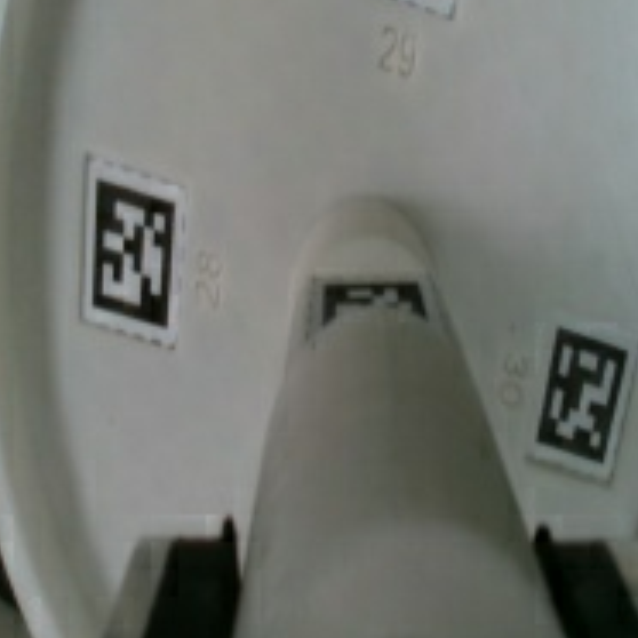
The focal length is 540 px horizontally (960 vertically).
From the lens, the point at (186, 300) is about 0.150 m away.
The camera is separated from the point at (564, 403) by 0.152 m.
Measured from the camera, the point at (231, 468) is 0.159 m away.
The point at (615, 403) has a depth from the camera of 0.151 m.
